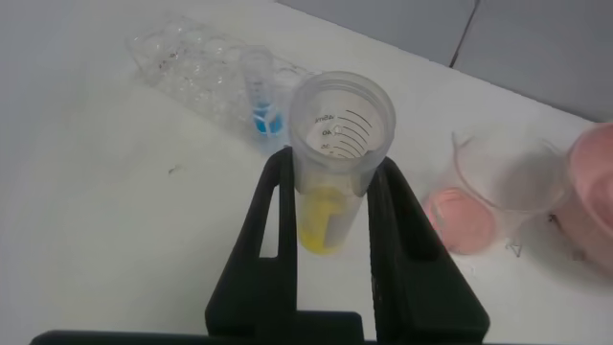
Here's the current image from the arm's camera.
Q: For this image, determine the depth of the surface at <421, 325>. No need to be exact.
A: 6 cm
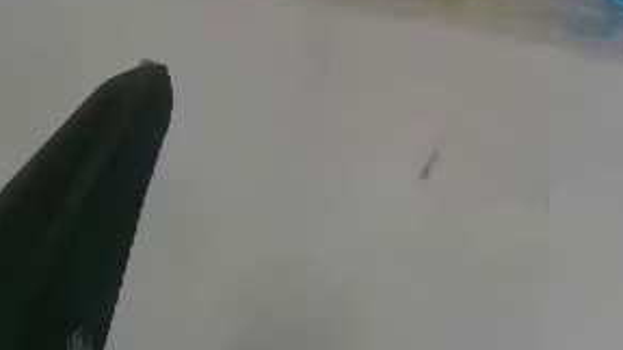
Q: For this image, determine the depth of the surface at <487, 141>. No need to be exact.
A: 32 cm
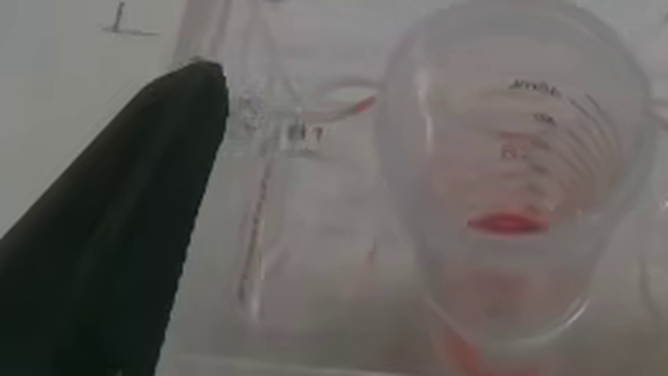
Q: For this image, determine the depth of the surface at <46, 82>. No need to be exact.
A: 26 cm
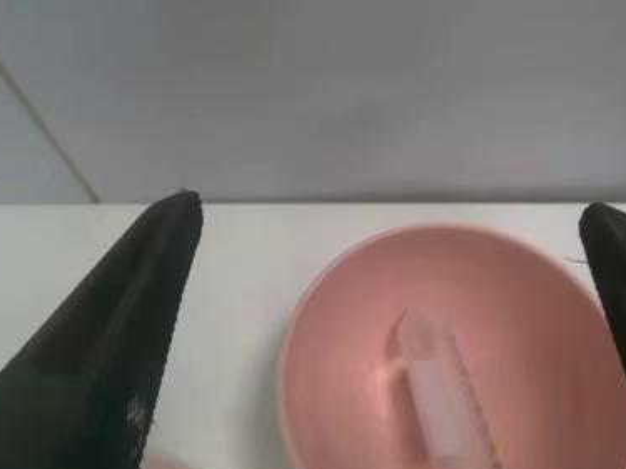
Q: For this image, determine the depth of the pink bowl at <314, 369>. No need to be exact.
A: 25 cm
